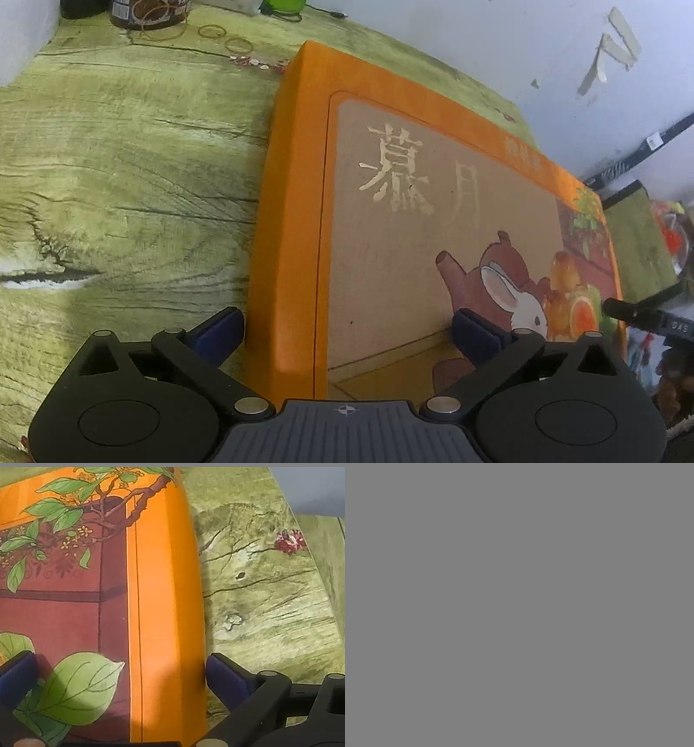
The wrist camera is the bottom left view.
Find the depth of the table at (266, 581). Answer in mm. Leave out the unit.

223

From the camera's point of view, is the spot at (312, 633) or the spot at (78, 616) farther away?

spot at (312, 633)

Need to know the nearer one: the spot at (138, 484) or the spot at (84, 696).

spot at (84, 696)

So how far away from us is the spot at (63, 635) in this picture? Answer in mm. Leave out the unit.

135

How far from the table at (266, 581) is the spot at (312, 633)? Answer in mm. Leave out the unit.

52

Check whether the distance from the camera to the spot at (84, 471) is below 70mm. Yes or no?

No.

